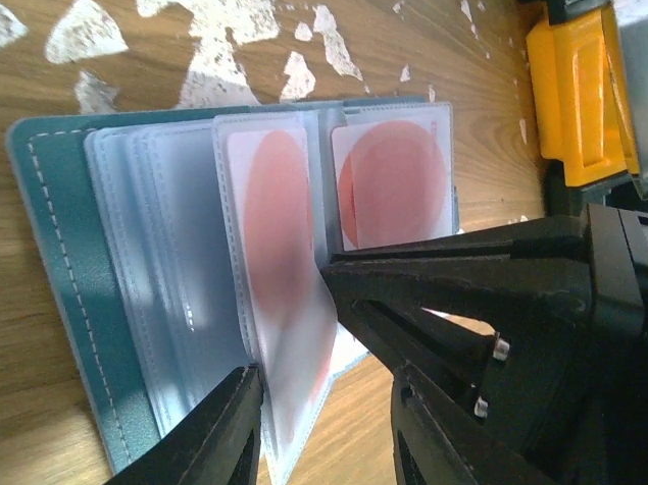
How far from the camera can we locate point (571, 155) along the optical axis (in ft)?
0.935

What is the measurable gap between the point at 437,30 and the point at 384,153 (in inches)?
3.26

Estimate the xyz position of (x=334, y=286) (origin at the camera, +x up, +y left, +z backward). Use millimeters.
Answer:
(-15, -3, -135)

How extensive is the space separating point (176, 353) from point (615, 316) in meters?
0.099

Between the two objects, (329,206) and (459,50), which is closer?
(329,206)

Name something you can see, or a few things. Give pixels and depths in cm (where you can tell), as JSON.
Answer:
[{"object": "holder", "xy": [59, 253], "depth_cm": 8.4}, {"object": "clear sleeve", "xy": [289, 334]}]

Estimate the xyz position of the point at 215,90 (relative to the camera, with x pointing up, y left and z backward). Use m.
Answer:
(0.042, 0.030, -0.111)

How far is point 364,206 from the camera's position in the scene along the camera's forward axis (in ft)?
0.500

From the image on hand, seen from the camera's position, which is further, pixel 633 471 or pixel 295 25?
pixel 295 25

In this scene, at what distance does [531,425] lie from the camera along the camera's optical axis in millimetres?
95

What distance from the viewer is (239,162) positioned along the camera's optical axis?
0.094 m

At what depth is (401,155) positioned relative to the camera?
0.521 ft

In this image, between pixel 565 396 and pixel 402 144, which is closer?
pixel 565 396

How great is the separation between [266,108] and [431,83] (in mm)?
103

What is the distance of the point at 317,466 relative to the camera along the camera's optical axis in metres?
0.162

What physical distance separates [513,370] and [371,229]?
0.246 ft

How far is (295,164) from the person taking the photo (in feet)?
0.370

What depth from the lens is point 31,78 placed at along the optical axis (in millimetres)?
81
